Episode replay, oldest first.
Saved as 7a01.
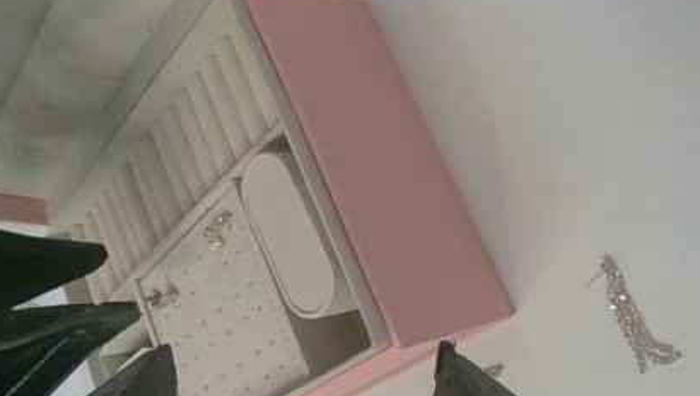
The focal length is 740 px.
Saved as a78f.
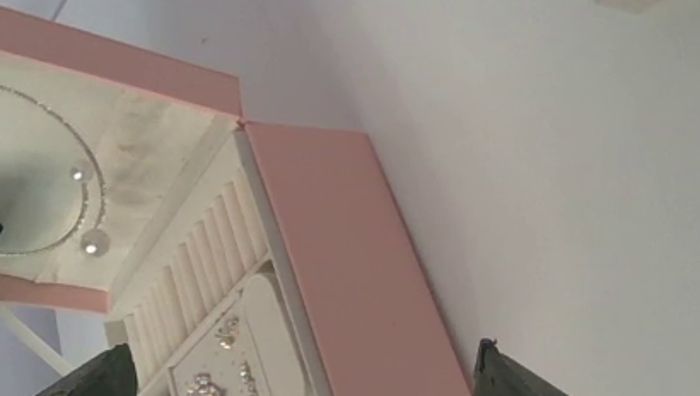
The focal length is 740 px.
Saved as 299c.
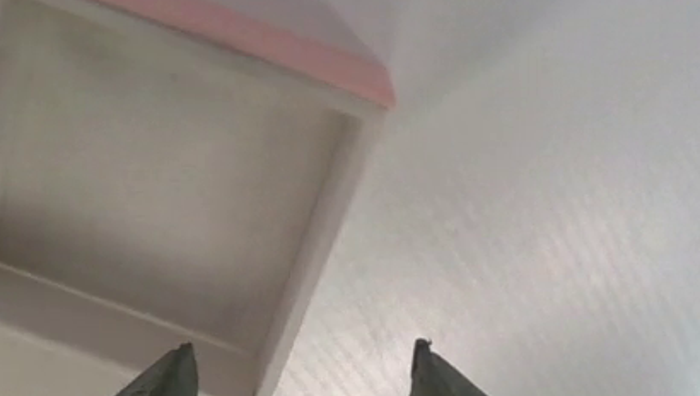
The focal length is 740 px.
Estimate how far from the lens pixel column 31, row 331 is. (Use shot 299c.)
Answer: 18.7 centimeters.
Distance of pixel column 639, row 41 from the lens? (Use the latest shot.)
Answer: 18.3 centimeters.
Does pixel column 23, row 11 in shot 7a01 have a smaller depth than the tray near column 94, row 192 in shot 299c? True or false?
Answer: False.
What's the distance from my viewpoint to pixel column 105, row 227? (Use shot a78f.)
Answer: 45.6 centimeters.
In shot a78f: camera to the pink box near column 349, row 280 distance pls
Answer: 34.5 centimeters.
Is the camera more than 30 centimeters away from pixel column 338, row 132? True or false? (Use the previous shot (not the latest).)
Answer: True.
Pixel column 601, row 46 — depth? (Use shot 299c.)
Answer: 18.4 centimeters.
